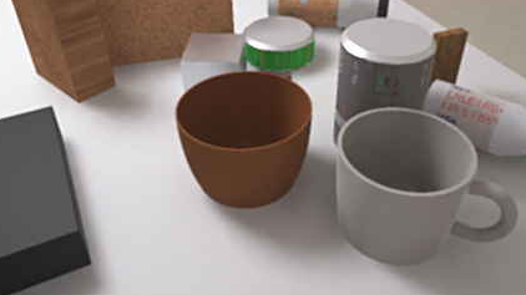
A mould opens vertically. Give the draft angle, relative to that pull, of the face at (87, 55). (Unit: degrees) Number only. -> 0
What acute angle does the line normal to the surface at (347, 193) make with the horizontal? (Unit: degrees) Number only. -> 4
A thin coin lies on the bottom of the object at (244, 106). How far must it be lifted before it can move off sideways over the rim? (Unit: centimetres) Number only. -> 7
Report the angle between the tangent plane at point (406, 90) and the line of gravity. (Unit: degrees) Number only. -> 0
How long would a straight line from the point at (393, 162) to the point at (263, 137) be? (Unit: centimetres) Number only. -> 12
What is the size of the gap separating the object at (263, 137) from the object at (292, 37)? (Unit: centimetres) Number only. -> 11
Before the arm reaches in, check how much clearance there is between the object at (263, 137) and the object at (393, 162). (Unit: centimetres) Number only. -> 3
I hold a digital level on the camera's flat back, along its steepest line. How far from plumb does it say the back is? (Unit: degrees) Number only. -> 40
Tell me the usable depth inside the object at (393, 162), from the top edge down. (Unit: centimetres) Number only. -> 7
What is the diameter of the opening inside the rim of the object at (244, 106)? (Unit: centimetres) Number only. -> 10
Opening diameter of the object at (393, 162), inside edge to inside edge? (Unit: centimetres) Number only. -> 9
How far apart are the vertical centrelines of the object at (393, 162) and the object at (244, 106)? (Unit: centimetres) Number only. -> 12
